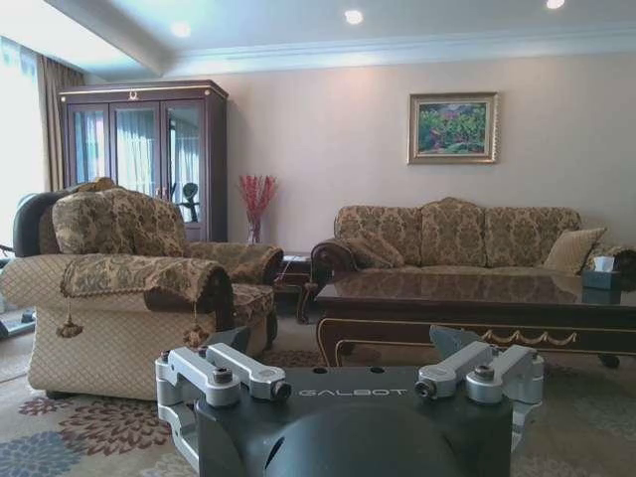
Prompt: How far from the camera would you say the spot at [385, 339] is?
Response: 171.4 cm.

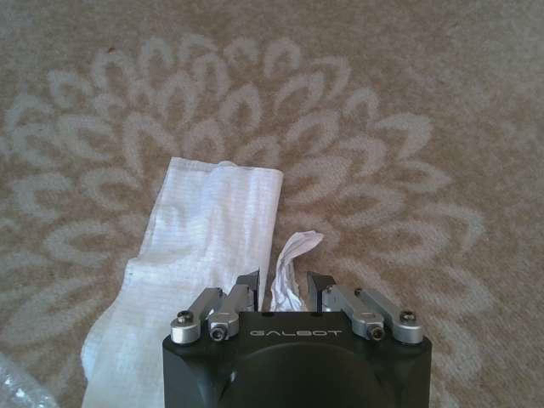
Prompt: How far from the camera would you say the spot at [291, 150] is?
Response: 29.0 cm.

